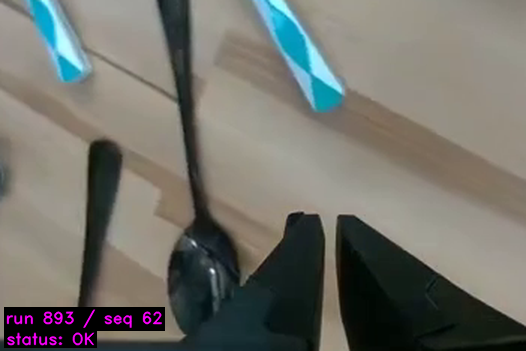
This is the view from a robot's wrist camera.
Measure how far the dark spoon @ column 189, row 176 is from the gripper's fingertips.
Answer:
6 in.
